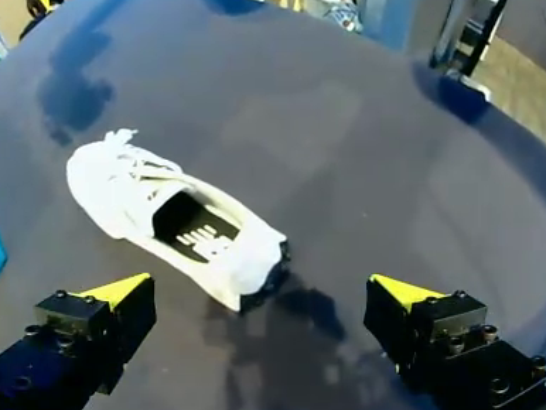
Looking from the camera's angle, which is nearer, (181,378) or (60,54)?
(181,378)

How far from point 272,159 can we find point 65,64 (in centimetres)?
51.0

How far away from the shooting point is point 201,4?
1.610 ft

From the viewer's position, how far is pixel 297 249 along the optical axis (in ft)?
1.025

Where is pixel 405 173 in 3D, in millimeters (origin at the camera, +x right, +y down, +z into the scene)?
(160, -35, 335)

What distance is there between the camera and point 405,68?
1.294ft

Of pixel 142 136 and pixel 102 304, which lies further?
pixel 142 136

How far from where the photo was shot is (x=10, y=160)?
38.9cm

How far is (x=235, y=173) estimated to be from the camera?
1.148ft

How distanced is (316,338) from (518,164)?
0.365 meters

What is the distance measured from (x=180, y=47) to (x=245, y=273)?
0.414 m

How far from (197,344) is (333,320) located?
14.0cm

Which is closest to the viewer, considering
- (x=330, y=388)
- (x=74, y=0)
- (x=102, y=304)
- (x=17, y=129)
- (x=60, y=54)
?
(x=102, y=304)

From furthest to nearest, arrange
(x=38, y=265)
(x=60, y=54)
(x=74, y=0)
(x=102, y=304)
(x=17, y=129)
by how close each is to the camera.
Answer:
(x=74, y=0), (x=60, y=54), (x=17, y=129), (x=38, y=265), (x=102, y=304)

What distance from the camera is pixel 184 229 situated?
0.921ft

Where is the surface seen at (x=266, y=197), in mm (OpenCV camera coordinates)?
(-7, -9, 337)

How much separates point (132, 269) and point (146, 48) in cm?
38.8

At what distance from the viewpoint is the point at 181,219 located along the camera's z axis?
28.5cm

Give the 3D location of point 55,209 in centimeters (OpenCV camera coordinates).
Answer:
(-30.9, 1.7, 34.7)

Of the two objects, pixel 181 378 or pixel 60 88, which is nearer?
pixel 181 378

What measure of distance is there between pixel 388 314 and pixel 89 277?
347 millimetres

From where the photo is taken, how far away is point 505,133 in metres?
0.343

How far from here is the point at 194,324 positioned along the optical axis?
0.952ft
